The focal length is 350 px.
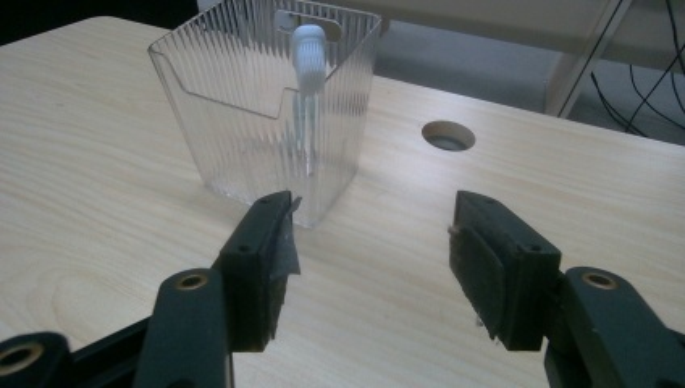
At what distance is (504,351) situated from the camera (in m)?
0.188

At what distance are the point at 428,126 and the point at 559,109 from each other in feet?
4.708

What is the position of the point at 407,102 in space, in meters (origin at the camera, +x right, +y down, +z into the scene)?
(0.069, -0.096, 0.369)

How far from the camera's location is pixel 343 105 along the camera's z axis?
0.206 metres

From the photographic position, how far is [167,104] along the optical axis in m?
0.354

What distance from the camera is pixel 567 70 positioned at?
4.756ft

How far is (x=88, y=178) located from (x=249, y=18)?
177mm

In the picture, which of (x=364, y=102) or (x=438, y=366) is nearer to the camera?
(x=438, y=366)

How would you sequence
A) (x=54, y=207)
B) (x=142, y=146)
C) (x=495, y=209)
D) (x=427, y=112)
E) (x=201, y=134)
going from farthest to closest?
(x=427, y=112), (x=142, y=146), (x=54, y=207), (x=201, y=134), (x=495, y=209)

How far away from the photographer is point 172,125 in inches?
12.87

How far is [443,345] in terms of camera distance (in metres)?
0.190

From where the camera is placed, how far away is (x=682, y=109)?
1614 mm

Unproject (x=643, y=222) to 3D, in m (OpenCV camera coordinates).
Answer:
(0.223, 0.021, 0.258)

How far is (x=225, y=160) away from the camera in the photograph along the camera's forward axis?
0.233 meters

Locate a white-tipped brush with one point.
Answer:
(309,49)

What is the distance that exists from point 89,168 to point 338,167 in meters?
0.206

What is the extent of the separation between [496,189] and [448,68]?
6.182 ft

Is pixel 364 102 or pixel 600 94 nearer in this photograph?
pixel 364 102
